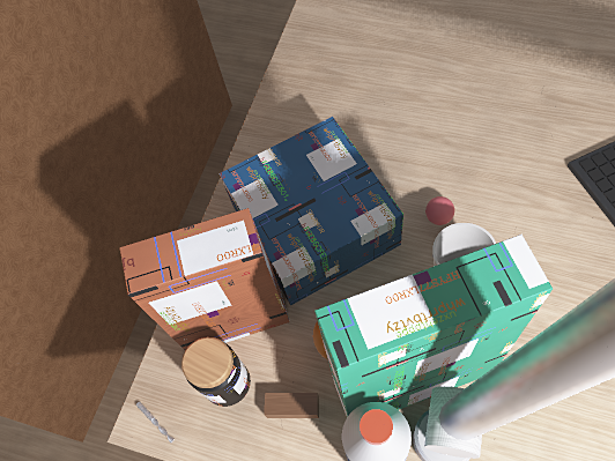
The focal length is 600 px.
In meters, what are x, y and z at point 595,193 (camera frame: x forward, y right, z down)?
(0.821, 0.400, -0.051)

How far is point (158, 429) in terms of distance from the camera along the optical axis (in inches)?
29.17

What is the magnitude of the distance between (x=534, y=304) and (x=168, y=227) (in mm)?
1163

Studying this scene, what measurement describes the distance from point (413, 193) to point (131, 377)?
882mm

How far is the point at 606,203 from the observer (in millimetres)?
812

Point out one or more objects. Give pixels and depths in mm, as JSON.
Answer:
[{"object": "ball", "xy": [439, 210], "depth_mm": 808}, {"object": "box", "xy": [315, 208], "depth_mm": 769}, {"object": "block", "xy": [291, 406], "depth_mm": 717}, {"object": "bottle", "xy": [376, 441], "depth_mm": 521}]

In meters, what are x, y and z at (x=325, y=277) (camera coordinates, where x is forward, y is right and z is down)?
(0.789, 0.024, 0.063)

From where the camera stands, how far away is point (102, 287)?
4.246 ft

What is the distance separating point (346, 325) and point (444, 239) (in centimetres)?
29.6

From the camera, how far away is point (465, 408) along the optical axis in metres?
0.492

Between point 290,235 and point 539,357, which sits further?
point 290,235

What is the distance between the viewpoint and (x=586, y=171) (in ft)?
2.750

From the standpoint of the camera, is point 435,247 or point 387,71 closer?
point 435,247

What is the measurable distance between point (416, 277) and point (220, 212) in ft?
1.468

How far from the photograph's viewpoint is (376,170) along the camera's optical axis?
35.13 inches

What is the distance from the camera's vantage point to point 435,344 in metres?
0.512

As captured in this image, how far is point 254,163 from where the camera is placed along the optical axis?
811 millimetres
